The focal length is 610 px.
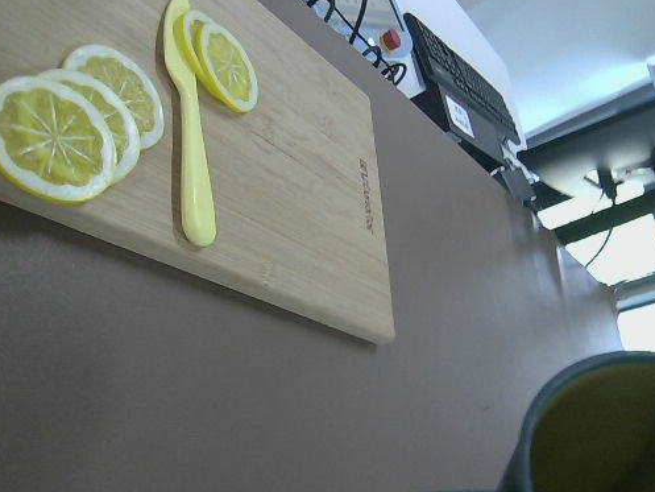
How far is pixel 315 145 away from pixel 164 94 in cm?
14.4

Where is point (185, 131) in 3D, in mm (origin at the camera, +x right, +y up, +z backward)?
(-79, 64, -346)

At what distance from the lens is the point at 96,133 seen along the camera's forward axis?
289 millimetres

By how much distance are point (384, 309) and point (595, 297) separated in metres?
0.850

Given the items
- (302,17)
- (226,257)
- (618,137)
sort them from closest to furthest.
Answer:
(226,257) < (302,17) < (618,137)

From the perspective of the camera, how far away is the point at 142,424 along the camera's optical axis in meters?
0.287

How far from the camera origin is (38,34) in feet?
0.968

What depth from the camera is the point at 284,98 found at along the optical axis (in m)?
0.455

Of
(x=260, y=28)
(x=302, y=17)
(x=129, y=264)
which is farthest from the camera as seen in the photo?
(x=302, y=17)

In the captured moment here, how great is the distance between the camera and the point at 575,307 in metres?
1.021

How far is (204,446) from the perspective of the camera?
1.020 ft

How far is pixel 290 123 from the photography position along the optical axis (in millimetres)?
450

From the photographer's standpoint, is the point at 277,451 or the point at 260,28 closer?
the point at 277,451

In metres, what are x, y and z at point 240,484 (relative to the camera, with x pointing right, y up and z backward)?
(-0.046, -0.126, -0.321)

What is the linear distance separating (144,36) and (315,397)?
0.788ft

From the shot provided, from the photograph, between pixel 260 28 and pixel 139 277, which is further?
pixel 260 28

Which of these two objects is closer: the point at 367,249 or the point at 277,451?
the point at 277,451

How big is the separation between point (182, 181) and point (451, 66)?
934 mm

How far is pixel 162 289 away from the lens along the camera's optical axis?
12.74 inches

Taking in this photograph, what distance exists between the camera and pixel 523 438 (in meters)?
0.143

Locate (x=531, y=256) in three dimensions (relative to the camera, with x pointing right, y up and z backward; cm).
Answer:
(30.4, -1.6, -90.4)

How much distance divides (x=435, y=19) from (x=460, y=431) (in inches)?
37.74
